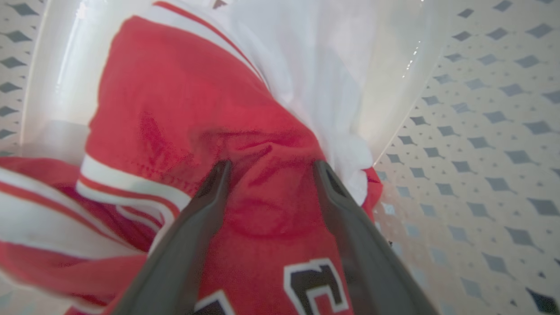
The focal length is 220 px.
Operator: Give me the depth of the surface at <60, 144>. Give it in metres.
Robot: 0.135 m
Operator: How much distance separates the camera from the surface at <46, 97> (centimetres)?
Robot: 12.0 cm
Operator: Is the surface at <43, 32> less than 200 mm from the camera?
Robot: Yep
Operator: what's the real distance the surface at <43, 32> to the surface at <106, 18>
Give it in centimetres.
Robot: 3.2 cm
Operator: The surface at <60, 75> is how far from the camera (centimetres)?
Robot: 11.9 cm
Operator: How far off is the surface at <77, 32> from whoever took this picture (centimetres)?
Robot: 11.2 cm
